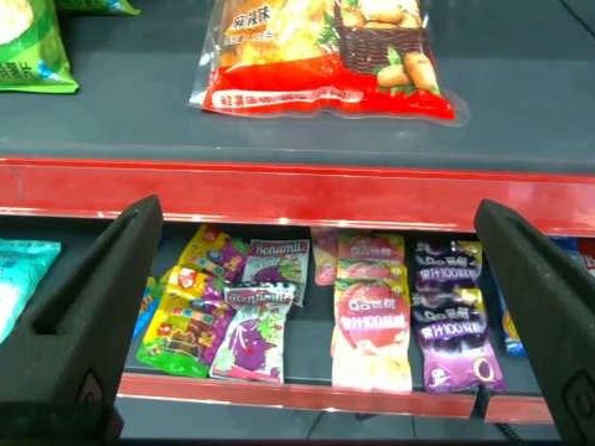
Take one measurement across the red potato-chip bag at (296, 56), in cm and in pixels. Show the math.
True size ≈ 16.4 cm
Endpoints: (203, 53), (433, 61)
Apparent size = √((433 − 203)² + (61 − 53)²) = 230 px
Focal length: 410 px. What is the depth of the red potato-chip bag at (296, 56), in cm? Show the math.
Distance = focal length × true size ÷ apparent size = 410 × 16.4 ÷ 230 = 29.2 cm
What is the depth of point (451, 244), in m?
0.709
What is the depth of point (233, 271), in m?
0.682
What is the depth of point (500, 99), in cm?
30.5
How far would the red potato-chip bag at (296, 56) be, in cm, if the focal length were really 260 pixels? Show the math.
Distance = focal length × true size ÷ apparent size = 260 × 16.4 ÷ 230 = 18.5 cm
